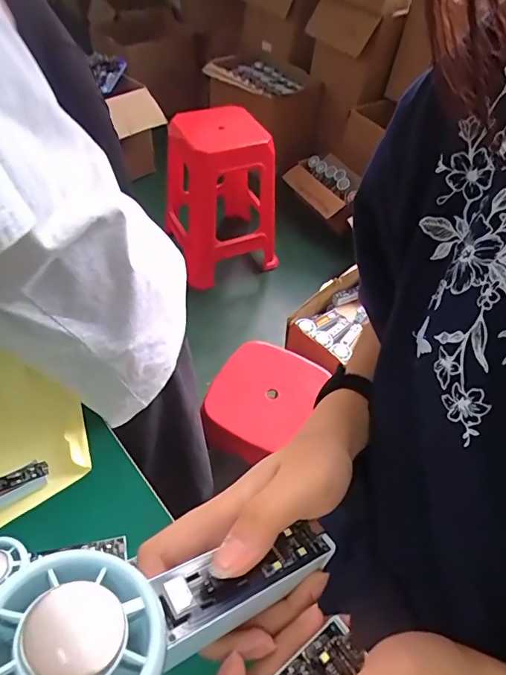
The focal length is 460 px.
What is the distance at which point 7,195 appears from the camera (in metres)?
0.30

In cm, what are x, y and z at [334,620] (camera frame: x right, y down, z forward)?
(3.6, 12.5, 20.2)

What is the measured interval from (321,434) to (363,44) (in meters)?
2.24

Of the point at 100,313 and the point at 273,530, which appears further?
the point at 100,313

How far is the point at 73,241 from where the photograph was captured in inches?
18.19

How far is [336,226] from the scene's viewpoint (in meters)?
1.94

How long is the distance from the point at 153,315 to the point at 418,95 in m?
0.41

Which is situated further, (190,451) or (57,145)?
(190,451)

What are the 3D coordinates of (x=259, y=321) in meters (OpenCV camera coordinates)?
(0.026, -0.067, 1.901)

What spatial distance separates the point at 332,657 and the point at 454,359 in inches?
5.78

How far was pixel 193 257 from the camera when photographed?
1.81 meters

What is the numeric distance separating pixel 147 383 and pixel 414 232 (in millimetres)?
432

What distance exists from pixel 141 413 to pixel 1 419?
0.19 meters

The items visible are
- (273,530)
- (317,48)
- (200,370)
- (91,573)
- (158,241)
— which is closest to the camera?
(91,573)

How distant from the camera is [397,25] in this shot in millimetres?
1980

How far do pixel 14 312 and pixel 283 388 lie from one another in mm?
641

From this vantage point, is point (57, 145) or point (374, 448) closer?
point (374, 448)

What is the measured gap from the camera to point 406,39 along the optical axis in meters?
2.06

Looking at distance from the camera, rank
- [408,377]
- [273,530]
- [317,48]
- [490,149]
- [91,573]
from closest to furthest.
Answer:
[91,573] → [273,530] → [490,149] → [408,377] → [317,48]

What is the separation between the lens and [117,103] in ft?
6.86

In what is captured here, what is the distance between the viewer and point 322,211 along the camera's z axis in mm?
2112

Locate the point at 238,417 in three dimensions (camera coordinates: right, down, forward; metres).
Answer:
(-0.030, 0.166, 0.946)

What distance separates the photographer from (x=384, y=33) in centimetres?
198.7
